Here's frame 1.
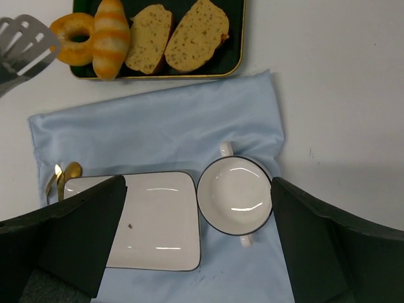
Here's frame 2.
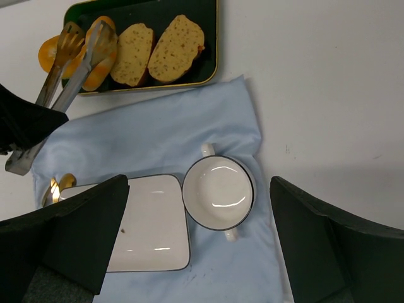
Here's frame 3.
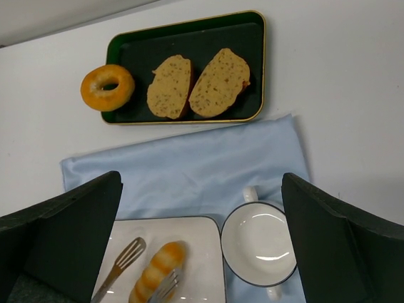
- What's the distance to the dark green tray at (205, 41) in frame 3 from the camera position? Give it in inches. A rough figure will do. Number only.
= 19
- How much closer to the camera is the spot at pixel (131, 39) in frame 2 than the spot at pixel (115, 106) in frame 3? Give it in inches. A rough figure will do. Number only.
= 3
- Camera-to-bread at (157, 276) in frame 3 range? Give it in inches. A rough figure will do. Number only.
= 17
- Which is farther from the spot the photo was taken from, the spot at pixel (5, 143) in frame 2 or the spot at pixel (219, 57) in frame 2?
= spot at pixel (219, 57) in frame 2
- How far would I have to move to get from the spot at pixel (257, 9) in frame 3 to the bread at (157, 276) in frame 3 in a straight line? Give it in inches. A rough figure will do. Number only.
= 18
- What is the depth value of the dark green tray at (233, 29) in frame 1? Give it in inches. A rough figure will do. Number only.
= 15
